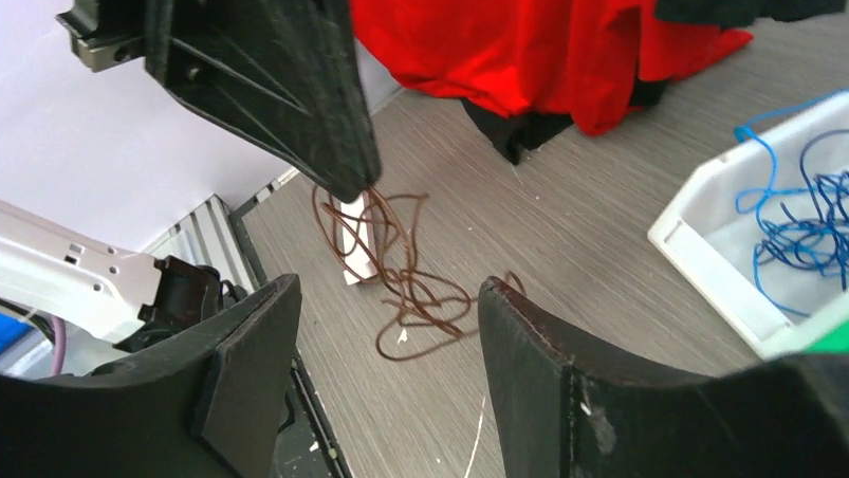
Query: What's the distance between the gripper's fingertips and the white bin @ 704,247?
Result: 277mm
